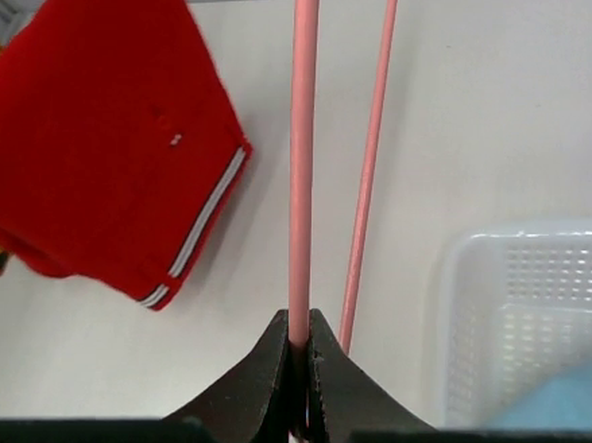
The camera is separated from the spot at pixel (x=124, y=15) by 43.1cm.
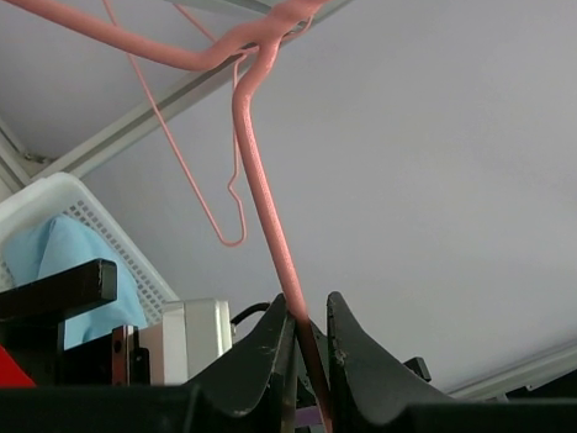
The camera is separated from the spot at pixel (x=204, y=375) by 8.4cm.
